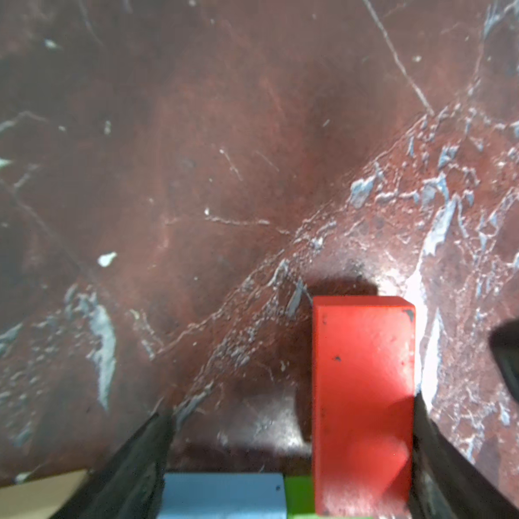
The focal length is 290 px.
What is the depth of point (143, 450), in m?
0.076
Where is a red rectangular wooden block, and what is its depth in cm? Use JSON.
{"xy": [362, 382], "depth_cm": 8.5}
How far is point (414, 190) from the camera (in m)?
0.103
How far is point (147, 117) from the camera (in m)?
0.089
